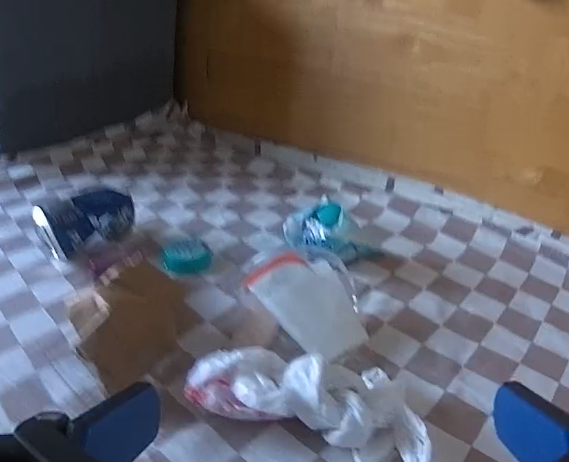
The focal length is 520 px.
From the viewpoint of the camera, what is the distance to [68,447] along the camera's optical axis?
7.6 centimetres

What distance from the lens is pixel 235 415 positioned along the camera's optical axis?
1.033 ft

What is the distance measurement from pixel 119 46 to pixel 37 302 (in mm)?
534

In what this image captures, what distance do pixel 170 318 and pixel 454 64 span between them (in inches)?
17.55

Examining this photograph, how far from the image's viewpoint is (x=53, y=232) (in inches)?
18.97

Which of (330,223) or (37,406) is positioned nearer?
(37,406)

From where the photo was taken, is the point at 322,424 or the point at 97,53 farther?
the point at 97,53

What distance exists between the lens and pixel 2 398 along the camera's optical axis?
1.066ft

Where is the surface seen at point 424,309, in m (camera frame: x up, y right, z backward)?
(-0.074, 0.131, -0.467)

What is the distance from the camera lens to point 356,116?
27.84 inches

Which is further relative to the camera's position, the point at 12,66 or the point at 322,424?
the point at 12,66

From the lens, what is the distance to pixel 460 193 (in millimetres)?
631

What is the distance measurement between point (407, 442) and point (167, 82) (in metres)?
0.79

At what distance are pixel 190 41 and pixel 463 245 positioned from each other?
2.027ft

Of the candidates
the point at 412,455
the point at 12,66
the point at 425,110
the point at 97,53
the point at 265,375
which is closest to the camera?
the point at 412,455

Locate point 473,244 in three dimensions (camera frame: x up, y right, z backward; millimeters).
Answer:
(-14, 220, -574)

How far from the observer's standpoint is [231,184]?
2.366 feet

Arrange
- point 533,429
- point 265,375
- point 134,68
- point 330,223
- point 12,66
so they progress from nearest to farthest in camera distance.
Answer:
1. point 533,429
2. point 265,375
3. point 330,223
4. point 12,66
5. point 134,68

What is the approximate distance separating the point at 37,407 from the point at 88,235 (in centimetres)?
21.4

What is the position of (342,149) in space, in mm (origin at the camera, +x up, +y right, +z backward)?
(119, 83, -741)

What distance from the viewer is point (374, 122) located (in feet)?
2.27

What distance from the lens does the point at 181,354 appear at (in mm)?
395

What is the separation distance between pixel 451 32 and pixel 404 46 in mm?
69
